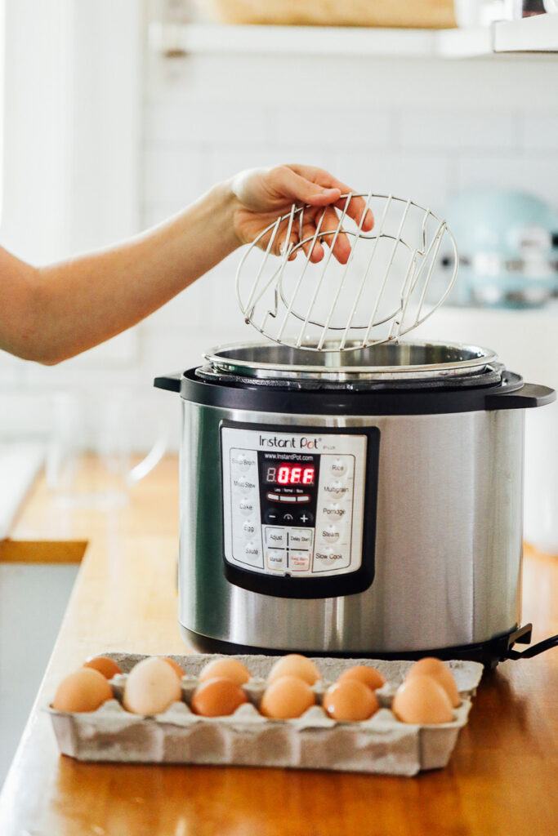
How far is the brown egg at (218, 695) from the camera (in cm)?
130.5
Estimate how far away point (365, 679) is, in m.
1.330
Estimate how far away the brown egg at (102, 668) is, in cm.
135.5
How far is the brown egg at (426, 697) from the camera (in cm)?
128.7
